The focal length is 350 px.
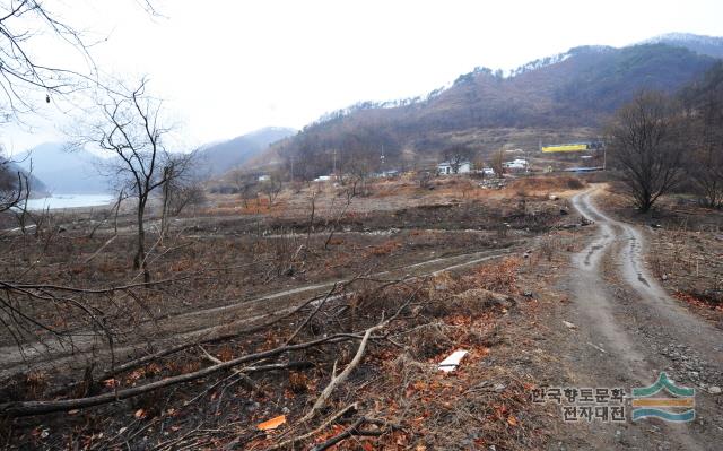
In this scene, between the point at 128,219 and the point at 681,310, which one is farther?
the point at 128,219

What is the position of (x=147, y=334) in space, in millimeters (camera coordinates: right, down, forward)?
(-5406, 2739, 8750)

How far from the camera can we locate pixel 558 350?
20.2ft

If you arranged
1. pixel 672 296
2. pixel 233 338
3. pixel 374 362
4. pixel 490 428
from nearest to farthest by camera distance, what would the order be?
1. pixel 490 428
2. pixel 374 362
3. pixel 233 338
4. pixel 672 296

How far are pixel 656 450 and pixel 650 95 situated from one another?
41.6 m

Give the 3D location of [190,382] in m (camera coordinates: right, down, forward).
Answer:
(-2.97, 2.72, 6.01)

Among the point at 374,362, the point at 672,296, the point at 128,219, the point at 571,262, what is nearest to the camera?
the point at 374,362

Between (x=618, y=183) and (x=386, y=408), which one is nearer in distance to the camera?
(x=386, y=408)

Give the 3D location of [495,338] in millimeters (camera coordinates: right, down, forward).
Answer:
(2581, 2178, 6680)

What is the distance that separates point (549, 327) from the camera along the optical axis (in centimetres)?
735

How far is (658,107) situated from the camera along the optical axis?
31.0 meters

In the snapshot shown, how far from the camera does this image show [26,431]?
16.6ft

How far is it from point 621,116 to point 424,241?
25838mm

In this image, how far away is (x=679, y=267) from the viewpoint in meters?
12.7

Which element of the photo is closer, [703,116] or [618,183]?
[618,183]

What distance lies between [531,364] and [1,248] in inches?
423

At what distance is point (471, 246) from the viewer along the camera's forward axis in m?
21.5

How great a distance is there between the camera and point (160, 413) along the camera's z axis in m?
5.40

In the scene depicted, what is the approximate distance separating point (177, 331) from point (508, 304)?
8.61 meters

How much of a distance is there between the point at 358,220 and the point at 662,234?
2281 cm

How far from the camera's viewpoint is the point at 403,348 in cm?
633

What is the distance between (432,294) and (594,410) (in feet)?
16.9

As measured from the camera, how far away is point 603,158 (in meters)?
77.4
